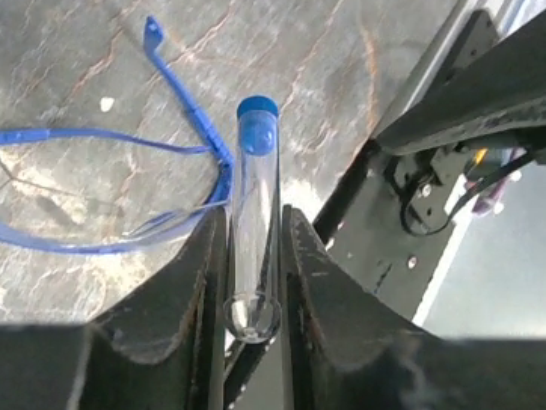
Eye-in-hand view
- Tell me the distance from the viewpoint to the spot at (270, 48). Report lengths in mm.
- 350 mm.
- Depth reading at the spot at (163, 232)? Report lengths in mm.
- 309 mm.
- What's the camera's distance to the spot at (257, 250)? Report lengths in mm.
- 134 mm.
- Depth comparison between the spot at (174, 235) and the spot at (41, 264): which is farther?
- The spot at (174, 235).
- I wonder if the spot at (58, 302) is further away from the camera than the spot at (273, 409).
- No.
- The spot at (270, 48) and the spot at (41, 264): distance? Report lengths in mm.
- 179 mm.
- How far is the spot at (163, 232) from the spot at (58, 302)? Report lengths in mm.
- 62 mm.
